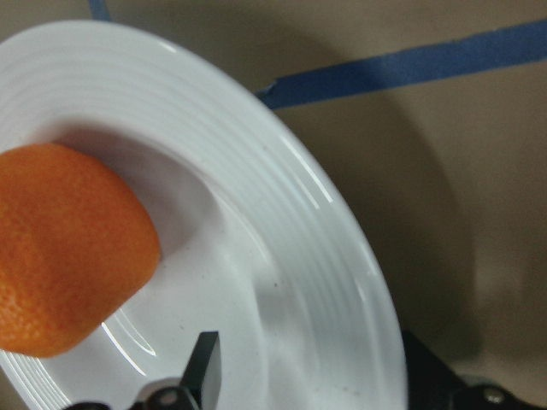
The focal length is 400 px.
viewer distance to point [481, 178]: 115 mm.
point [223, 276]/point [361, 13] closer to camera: Point [361, 13].
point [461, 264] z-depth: 125 mm.
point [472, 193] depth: 117 mm.
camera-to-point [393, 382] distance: 117 mm.
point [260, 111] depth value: 106 mm.
